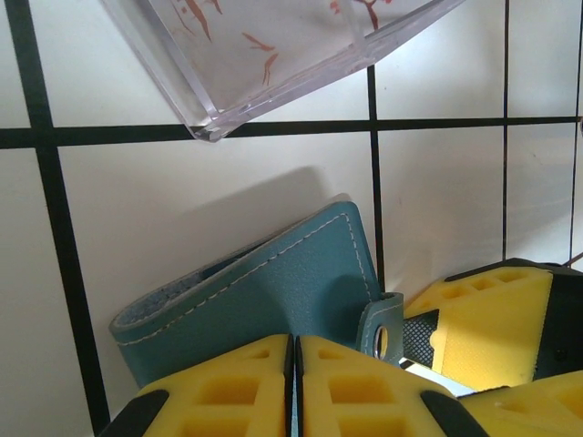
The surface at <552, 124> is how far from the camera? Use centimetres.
21.9 cm

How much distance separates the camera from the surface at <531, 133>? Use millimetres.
204 mm

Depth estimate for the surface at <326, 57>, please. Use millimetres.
73 mm

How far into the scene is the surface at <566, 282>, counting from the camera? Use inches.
5.3 in

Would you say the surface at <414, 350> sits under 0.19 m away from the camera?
Yes

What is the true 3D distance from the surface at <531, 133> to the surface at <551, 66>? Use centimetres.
4.5 cm

